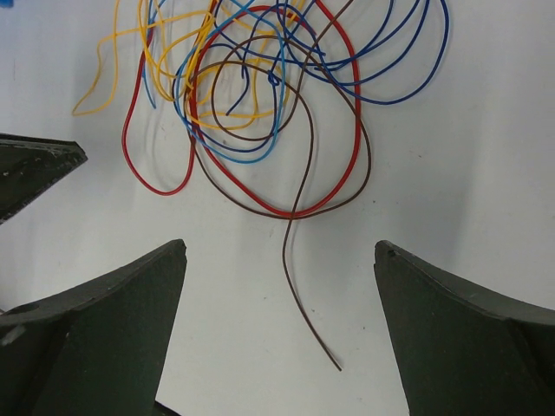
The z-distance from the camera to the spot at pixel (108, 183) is 334 mm.
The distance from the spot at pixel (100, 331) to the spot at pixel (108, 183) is 289 mm.
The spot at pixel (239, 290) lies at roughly 265 mm from the camera.
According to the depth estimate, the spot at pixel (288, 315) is 246 mm from the camera.
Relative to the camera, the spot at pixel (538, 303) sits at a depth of 176 mm.
